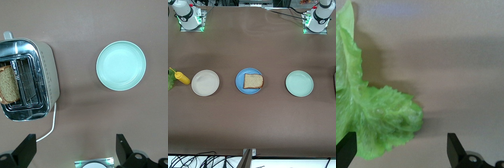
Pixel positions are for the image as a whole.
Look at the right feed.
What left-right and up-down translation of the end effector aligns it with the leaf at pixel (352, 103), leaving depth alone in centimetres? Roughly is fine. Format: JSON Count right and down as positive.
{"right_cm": -5, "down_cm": -4}

